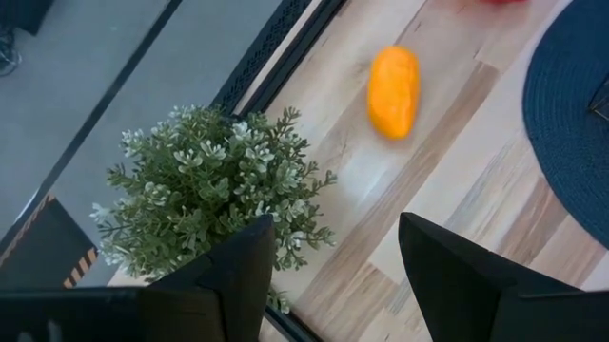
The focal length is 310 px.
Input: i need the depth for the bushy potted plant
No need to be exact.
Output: 220 mm
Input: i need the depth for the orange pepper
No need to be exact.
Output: 338 mm
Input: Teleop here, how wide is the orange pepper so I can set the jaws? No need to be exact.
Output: 56 mm
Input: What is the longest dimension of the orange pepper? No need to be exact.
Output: 106 mm
